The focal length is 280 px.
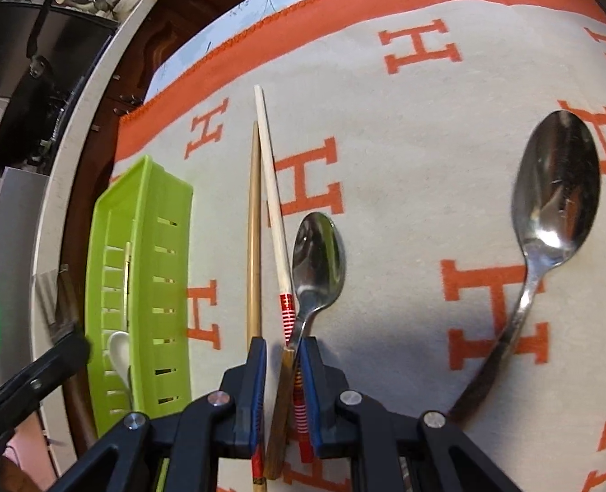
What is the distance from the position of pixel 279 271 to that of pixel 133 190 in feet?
0.525

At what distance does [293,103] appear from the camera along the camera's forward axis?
16.1 centimetres

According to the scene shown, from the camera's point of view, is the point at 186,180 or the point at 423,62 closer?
the point at 423,62

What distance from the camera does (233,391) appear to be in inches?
3.09

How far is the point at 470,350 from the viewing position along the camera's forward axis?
0.090 meters

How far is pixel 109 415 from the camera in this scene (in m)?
0.180

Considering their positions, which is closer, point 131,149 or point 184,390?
point 184,390

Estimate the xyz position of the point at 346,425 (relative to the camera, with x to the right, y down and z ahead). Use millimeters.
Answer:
(14, 52, 68)

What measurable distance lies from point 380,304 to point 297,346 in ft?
0.143

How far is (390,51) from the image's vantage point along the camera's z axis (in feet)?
0.432

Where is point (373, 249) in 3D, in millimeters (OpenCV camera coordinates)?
(31, 1, 120)

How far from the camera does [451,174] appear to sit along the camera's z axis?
10.7 cm

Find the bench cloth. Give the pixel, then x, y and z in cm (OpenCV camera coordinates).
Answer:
(417, 120), at (5.7, -6.3, 11.8)

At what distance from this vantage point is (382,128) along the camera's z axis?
0.128 m

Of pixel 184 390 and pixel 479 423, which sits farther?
pixel 184 390

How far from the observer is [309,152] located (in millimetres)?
148

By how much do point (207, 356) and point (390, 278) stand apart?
124 mm

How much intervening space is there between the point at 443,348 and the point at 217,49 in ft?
1.066
